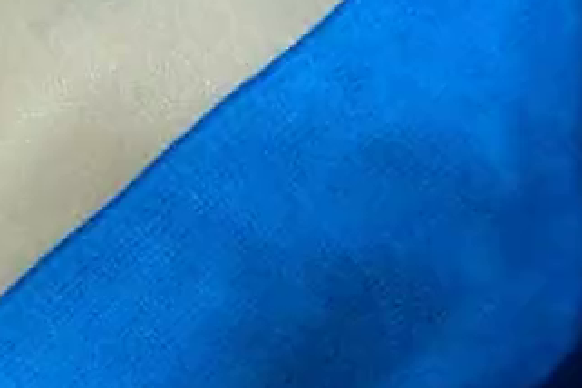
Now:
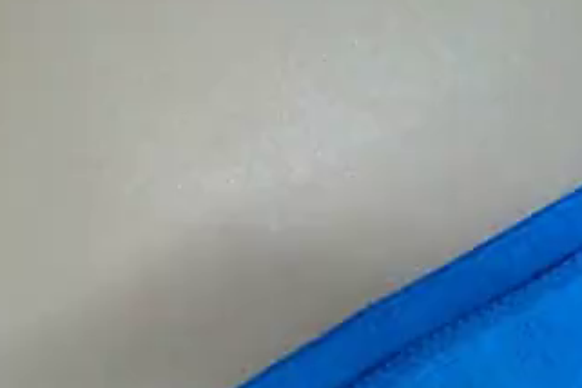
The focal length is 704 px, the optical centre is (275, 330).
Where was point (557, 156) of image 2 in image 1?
out of view
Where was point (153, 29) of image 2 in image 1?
out of view
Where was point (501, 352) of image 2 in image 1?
out of view
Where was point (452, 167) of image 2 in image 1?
out of view
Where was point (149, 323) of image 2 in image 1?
out of view
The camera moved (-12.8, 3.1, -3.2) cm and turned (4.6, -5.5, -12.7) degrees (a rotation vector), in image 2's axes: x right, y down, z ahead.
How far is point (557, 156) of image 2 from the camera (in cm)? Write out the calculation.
In image 1: out of view, so can't triangulate
Estimated depth ≈ 19.9 cm
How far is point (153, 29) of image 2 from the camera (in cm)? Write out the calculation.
In image 1: out of view, so can't triangulate
Estimated depth ≈ 20.0 cm
